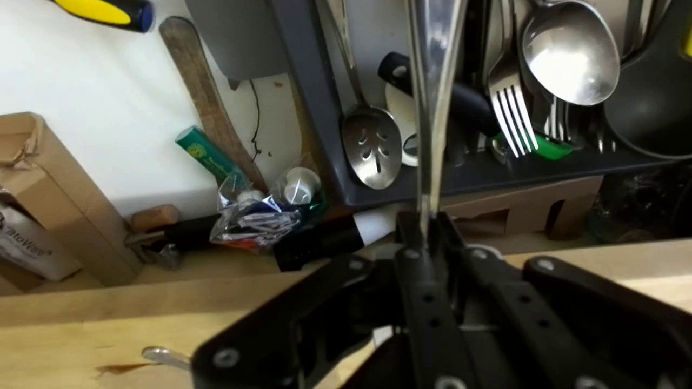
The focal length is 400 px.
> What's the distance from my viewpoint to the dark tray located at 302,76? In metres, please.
0.279 m.
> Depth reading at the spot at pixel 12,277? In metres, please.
0.463 m.
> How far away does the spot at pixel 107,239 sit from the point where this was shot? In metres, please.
0.421 m.
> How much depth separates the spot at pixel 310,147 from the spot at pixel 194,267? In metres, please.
0.090 m.
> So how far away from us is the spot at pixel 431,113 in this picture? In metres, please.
0.138 m.
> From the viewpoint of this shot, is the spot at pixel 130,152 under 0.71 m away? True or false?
True.
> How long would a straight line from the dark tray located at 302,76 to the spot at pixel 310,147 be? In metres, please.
0.097 m.
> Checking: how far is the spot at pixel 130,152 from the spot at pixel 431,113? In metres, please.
0.347 m.
